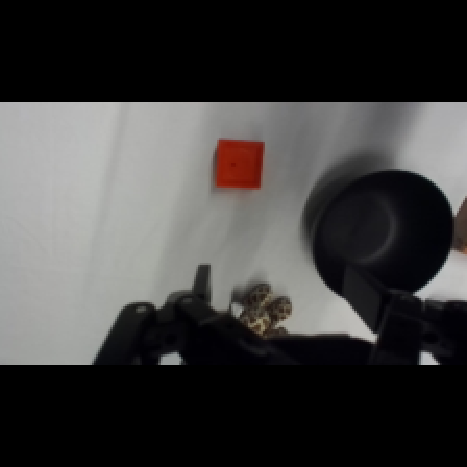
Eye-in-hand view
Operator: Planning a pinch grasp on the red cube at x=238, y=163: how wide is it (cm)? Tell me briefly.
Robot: Somewhere near 5.6 cm.
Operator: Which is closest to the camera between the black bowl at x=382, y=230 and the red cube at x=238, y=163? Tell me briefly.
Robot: The red cube, it seems.
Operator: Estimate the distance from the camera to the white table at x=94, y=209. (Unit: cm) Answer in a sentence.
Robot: Its depth is about 36.7 cm.
